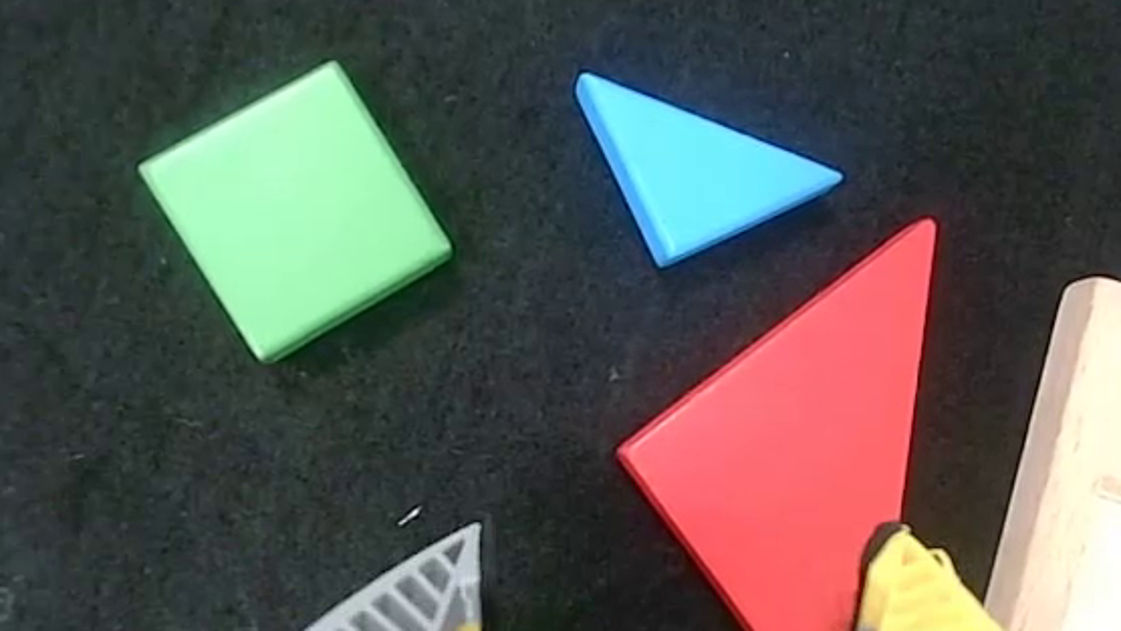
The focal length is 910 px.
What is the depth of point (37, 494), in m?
0.14
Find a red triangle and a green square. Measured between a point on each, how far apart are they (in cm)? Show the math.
Red triangle: at (805, 448), depth ≈ 15.0 cm
Green square: at (295, 210), depth ≈ 14.3 cm
Gap across the image ≈ 9.0 cm
Depth gap = 15.0 - 14.3 = 0.7 cm
Distance = √(gap across the image² + depth gap²) = √(9.0² + 0.7²) = 9.0 cm
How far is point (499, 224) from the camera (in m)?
0.16
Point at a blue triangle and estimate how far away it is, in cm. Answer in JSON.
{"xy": [702, 168], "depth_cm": 15.2}
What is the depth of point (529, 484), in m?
0.15
